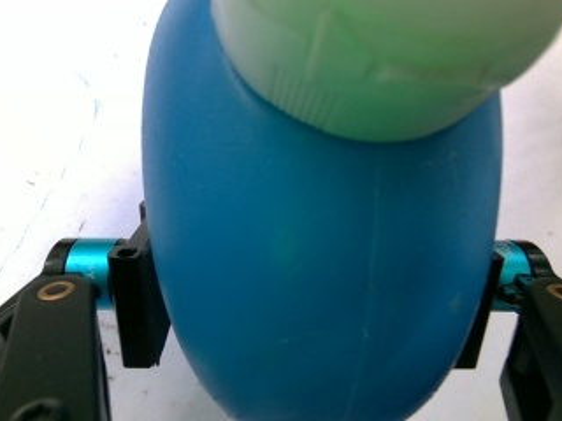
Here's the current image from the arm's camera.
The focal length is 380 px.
[INFO] lens-to-surface at (48, 155) distance: 209 mm
[INFO] closer to viewer the surface at (55, 79) vs the surface at (529, 107): the surface at (55, 79)
[INFO] depth of the surface at (130, 78): 234 mm
[INFO] the surface at (9, 271) camera depth: 187 mm
[INFO] camera depth of the surface at (190, 374): 186 mm
[INFO] the surface at (113, 148) distance from viewpoint: 217 mm
